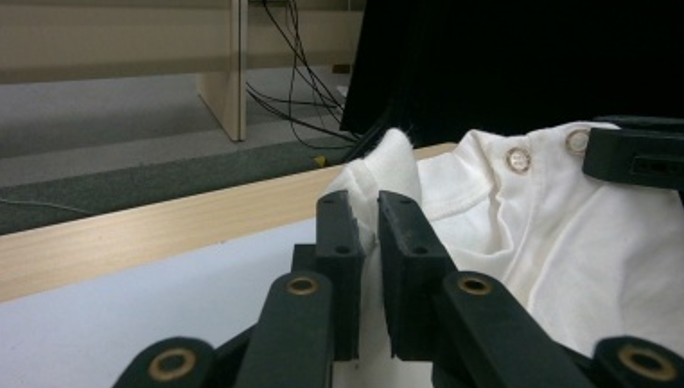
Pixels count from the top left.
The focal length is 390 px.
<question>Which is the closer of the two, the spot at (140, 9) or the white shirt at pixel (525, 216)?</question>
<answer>The closer one is the white shirt at pixel (525, 216).</answer>
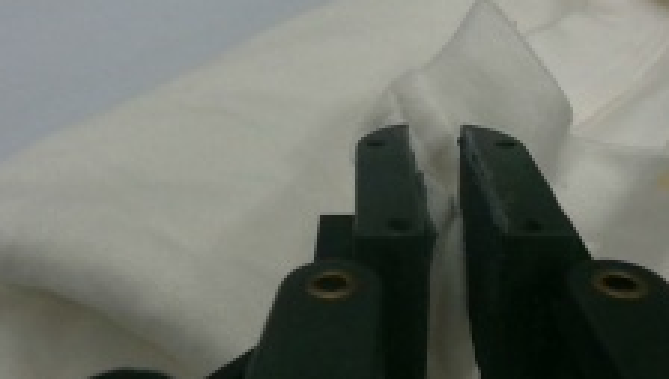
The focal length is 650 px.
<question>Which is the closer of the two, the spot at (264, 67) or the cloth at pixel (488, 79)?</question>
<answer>The closer one is the cloth at pixel (488, 79).</answer>
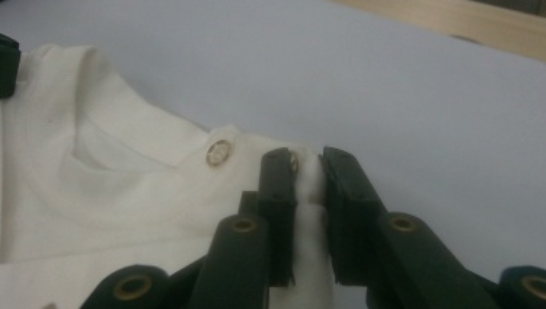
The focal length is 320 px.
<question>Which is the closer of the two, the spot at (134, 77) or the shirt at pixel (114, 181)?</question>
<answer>The closer one is the shirt at pixel (114, 181).</answer>
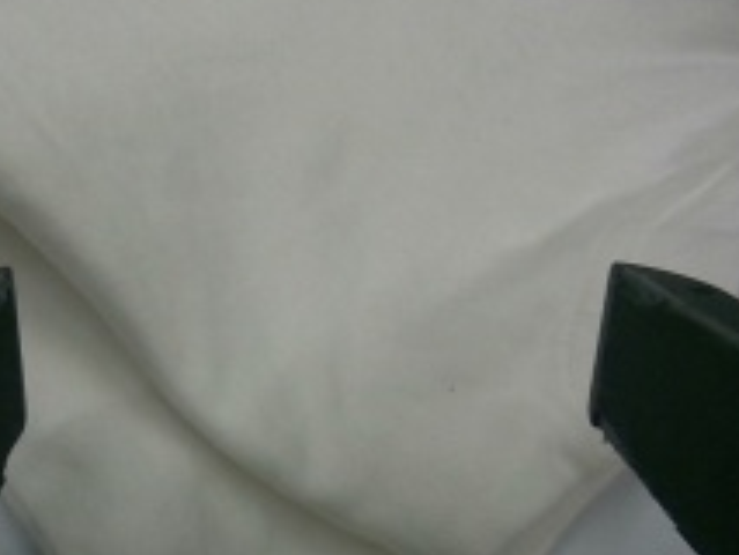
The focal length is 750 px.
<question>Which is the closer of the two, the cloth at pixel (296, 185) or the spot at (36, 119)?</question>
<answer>The closer one is the spot at (36, 119).</answer>
